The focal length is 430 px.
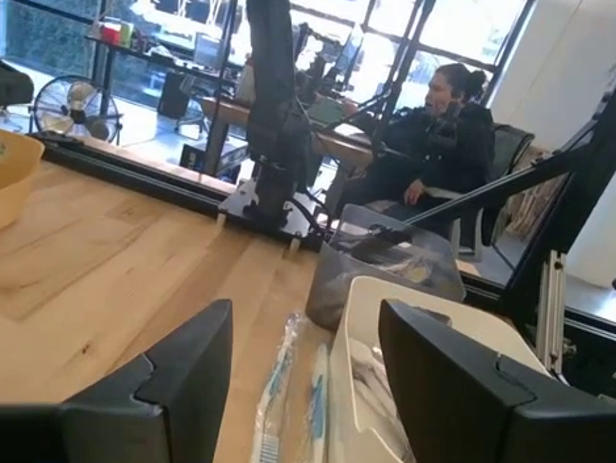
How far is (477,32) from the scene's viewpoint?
157.54 inches

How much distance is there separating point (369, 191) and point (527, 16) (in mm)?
2916

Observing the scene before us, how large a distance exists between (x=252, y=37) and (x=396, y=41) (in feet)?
12.380

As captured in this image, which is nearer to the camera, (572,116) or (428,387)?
(428,387)

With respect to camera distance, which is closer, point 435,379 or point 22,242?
point 435,379

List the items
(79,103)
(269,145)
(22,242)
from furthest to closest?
(79,103) > (269,145) > (22,242)

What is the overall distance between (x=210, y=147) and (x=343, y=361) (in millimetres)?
1787

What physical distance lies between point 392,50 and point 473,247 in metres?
2.331

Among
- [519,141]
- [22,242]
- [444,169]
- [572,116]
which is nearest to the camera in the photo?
[22,242]

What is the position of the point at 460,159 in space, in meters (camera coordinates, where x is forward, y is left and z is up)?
(1.838, -0.634, 0.299)

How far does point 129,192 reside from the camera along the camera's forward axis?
0.583 metres

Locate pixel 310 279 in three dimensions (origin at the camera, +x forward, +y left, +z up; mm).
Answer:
(516, -2, -58)

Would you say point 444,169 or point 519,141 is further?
point 519,141

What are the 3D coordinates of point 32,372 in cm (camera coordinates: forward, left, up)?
(25.5, 17.6, -9.0)

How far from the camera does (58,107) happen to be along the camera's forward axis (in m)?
3.014

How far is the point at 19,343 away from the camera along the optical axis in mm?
272

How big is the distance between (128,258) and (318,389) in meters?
0.232

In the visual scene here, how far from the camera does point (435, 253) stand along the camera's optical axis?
53.7 centimetres

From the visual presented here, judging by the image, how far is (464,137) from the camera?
1781 millimetres

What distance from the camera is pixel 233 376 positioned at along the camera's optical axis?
31.5 centimetres

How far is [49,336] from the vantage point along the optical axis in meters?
0.288

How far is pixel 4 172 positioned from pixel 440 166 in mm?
1751

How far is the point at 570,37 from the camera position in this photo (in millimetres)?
3773
